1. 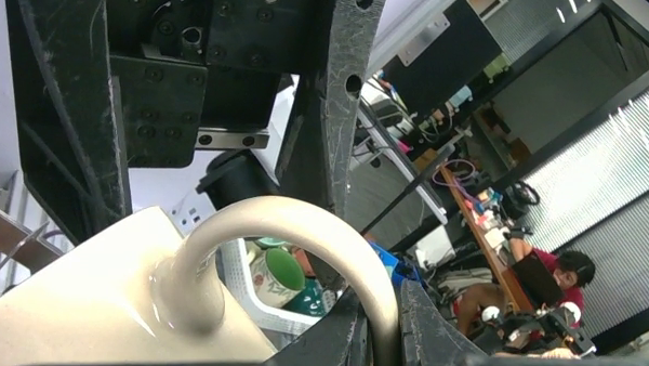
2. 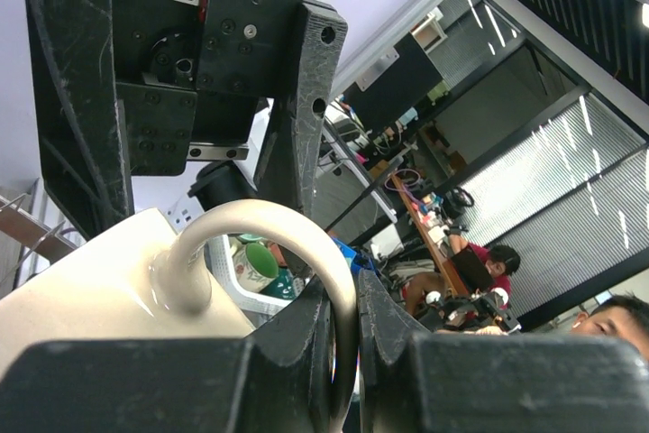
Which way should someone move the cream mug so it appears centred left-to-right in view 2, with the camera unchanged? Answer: Right
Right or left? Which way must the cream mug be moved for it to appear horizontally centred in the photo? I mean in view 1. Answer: Right
